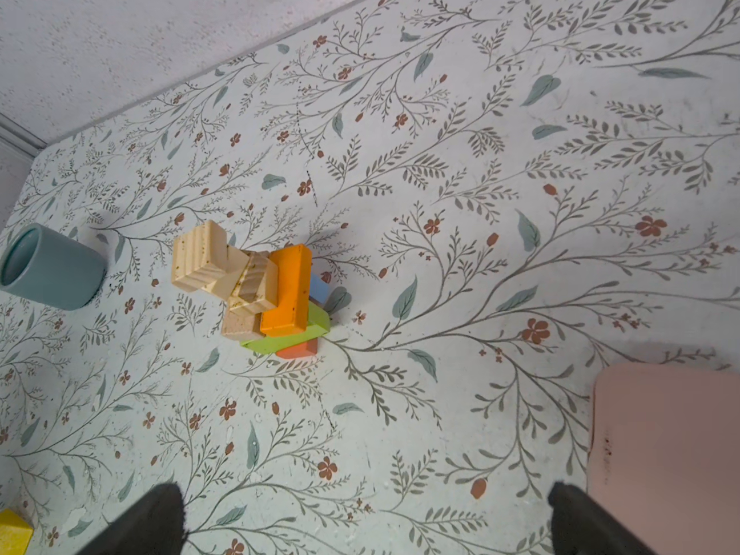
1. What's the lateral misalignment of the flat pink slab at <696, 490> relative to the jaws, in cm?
14.0 centimeters right
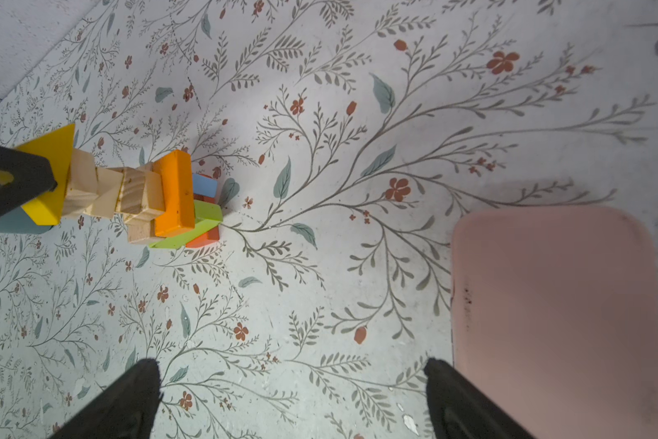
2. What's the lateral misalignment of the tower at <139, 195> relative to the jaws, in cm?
10.7 centimeters left
